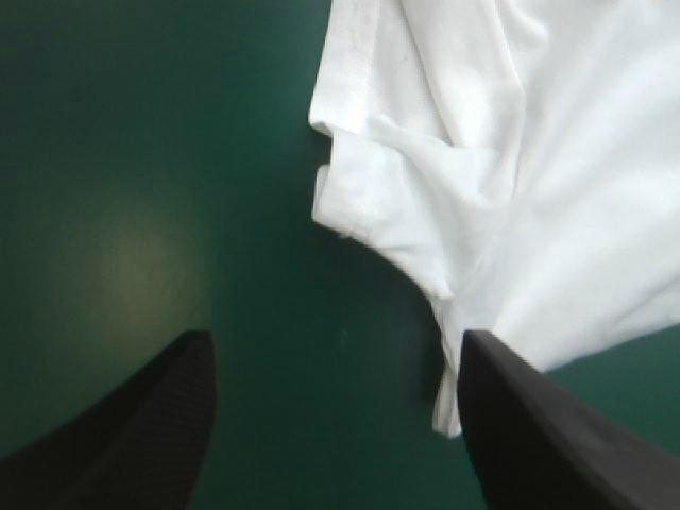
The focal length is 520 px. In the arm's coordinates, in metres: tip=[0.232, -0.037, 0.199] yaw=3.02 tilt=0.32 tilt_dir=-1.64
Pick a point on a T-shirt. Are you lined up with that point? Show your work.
T-shirt: pixel (511, 158)
Where the gripper would land: (344, 286)
Gap right in the picture ≈ 0.076 m
Gap up in the picture ≈ 0.055 m
Picture right, in the arm's axes = (cos(yaw), sin(yaw)) = (cos(3.02), sin(3.02)) = (-0.993, 0.121)
Picture up, in the arm's axes = (-sin(yaw), cos(yaw)) = (-0.121, -0.993)
Move = gap right × picture right + gap up × picture up = 0.076 × (-0.993, 0.121) + 0.055 × (-0.121, -0.993) = (-0.082, -0.045) m
Target = tip + move = (0.232, -0.037) + (-0.082, -0.045) = (0.150, -0.082) m
Length of the move = √((-0.082)² + (-0.045)²) = 0.094 m
Lined up (within 0.02 m)? 0.094 ≥ 0.02, so no
